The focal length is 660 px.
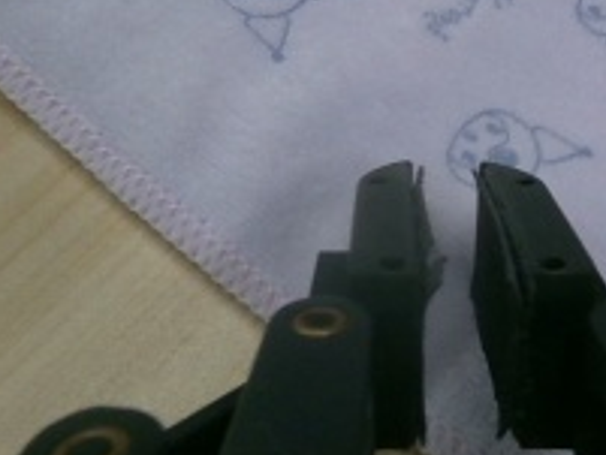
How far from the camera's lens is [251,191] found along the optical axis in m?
0.126

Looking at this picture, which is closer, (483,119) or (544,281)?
(544,281)

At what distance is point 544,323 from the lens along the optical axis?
0.075 metres

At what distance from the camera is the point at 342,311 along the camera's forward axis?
0.238 feet

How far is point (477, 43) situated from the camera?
0.523 feet

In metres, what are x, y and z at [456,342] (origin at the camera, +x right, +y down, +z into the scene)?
(0.028, 0.020, 0.116)

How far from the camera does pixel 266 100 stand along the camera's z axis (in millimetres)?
140

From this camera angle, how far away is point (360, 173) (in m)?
0.135

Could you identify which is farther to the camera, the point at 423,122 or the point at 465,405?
the point at 423,122

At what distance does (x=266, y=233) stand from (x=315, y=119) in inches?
1.25

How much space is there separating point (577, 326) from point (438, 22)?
107 mm

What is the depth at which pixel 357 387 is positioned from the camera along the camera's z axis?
62 millimetres

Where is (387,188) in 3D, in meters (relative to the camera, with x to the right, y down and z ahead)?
(0.013, -0.006, 0.101)

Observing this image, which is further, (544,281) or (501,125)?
(501,125)

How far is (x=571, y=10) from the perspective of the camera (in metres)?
0.165

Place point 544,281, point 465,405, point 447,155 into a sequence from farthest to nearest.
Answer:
point 447,155 > point 465,405 > point 544,281

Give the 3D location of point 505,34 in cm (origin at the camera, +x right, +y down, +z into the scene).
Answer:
(5.2, -5.0, 16.1)

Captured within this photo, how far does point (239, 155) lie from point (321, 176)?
17 millimetres

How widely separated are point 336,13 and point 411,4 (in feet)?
0.066

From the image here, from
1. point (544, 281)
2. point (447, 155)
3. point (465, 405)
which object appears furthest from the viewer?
point (447, 155)

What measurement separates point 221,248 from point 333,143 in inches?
1.44

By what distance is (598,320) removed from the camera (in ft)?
0.224
